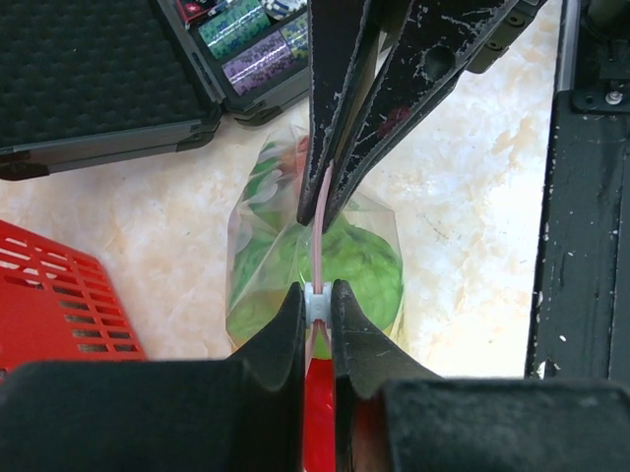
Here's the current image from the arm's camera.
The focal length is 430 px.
**does point <460, 96> sit further than 0.3 meters away from the lens
Write 1 for yes and 0 for no.**
1

**does point <407, 94> sit further than 0.26 meters away from the lens
Write 1 for yes and 0 for no.**
0

**does point <259, 145> sit further than 0.98 meters away from the lens
Write 1 for yes and 0 for no.**
0

**does point <112, 353> sit further than 0.7 meters away from the lens
Write 1 for yes and 0 for no.**
0

**does point <462, 321> sit further than 0.7 meters away from the lens
Write 1 for yes and 0 for no.**
0

**does point <606, 226> sit further than 0.2 meters away from the lens
Write 1 for yes and 0 for no.**
1

**How far away from the viewer does point <416, 272> sit, in m? Tell me briefly.**
Approximately 0.419 meters.

**Estimate the true distance between point <112, 353> and point <407, 94>. In m, please. Answer in a sentence.**
That's roughly 0.380 meters.

